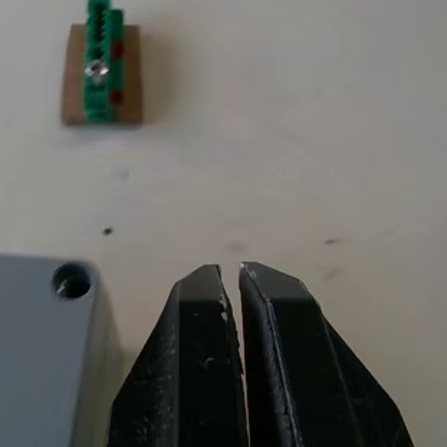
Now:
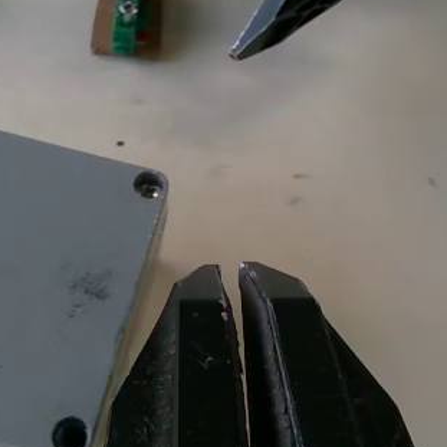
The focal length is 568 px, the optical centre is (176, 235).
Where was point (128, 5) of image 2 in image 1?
[96, 64]
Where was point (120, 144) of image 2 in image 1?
[107, 232]
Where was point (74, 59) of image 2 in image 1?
[43, 135]
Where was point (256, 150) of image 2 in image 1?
[273, 216]
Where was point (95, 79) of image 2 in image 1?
[70, 156]
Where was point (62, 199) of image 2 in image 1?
[15, 354]
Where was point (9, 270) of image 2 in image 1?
out of view
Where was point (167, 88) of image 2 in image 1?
[156, 154]
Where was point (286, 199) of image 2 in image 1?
[319, 273]
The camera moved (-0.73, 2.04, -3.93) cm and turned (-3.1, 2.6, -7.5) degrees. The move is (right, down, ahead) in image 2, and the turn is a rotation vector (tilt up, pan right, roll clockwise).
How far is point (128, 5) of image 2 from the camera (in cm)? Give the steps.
In image 1: (96, 64)
Lens distortion: small
With the camera's turn undone = (96, 64) rotated by (3.1, -2.6, 7.5) degrees = (94, 18)
Disparity in x = 94 - 128 = -34 px
Pixels from centre = 94 - 176 = -82 px
Depth = (focal length * move right - pixels from centre * move ahead) / disparity = (568 * (-0.73) - (-82) * (-3.93)) / (-34) = (-414.64 - 322.26) / (-34) = -736.9 / (-34) = 21.7 cm
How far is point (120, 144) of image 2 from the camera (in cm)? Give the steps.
In image 1: (107, 232)
Lens distortion: small
With the camera's turn undone = (107, 232) rotated by (3.1, -2.6, 7.5) degrees = (84, 190)
Disparity in y = 190 - 144 = 46 px
Pixels from centre = 190 - 235 = -45 px
Depth = (focal length * move down - pixels from centre * move ahead) / disparity = (568 * 2.04 - (-45) * (-3.93)) / 46 = (1158.72 - 176.85) / 46 = 981.87 / 46 = 21.3 cm
